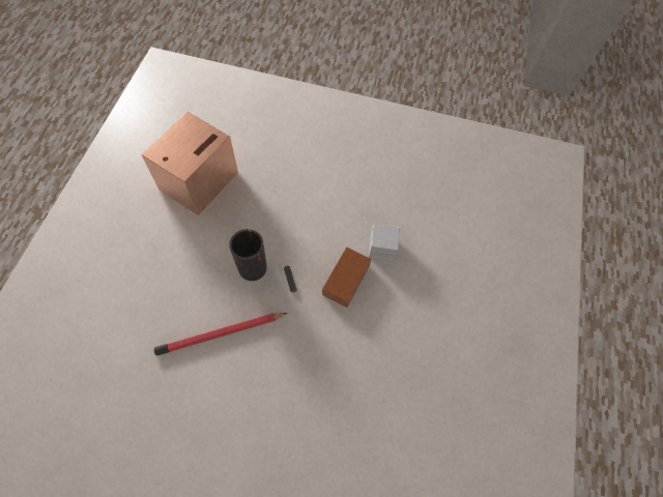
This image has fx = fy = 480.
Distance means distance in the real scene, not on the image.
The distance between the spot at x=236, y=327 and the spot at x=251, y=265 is 6.8 cm.
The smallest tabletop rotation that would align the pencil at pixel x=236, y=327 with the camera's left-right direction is 18°.
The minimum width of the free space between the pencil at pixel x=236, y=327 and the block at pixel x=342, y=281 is 4.4 cm.
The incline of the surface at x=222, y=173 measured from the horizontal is 90°.
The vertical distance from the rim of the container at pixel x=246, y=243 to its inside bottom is 5.7 cm.
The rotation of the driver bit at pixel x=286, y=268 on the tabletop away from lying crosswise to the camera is 72°.
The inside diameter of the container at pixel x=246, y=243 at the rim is 3.0 cm.
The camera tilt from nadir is 26°.
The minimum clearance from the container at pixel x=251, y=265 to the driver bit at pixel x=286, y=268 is 1.9 cm.
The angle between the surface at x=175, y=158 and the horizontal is 0°.
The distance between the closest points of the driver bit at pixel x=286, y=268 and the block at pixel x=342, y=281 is 2.8 cm.
